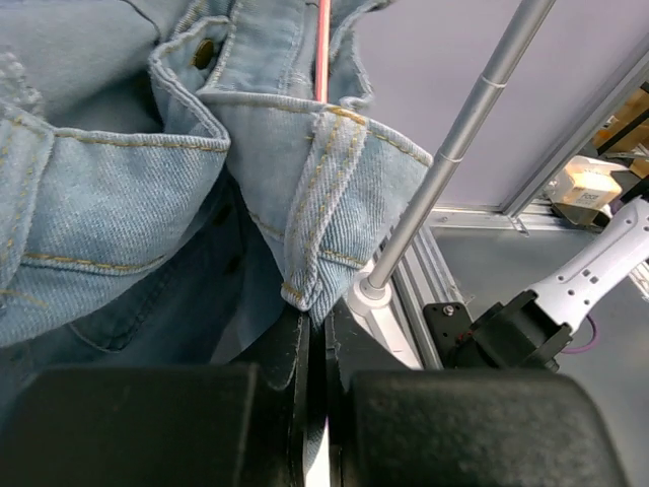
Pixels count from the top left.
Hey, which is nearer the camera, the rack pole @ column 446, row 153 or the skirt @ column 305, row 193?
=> the skirt
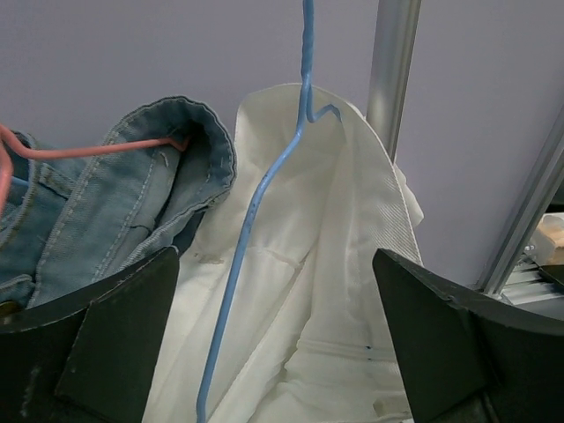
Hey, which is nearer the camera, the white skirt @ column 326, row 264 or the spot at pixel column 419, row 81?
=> the white skirt @ column 326, row 264
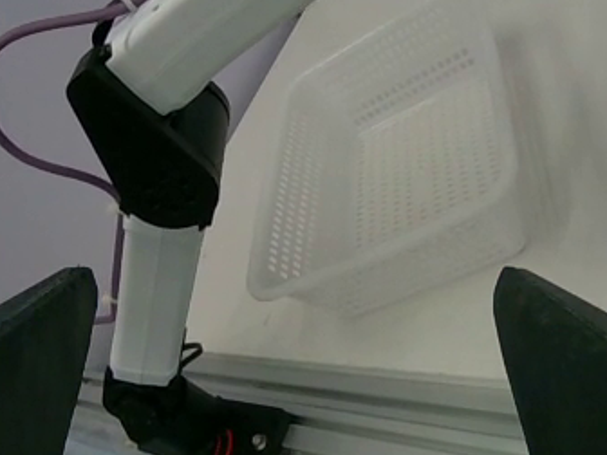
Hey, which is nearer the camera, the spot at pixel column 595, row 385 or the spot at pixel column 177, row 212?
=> the spot at pixel column 595, row 385
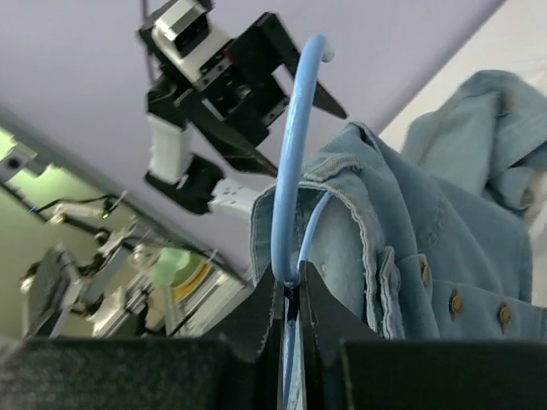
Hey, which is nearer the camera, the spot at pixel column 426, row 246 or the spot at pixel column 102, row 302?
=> the spot at pixel column 426, row 246
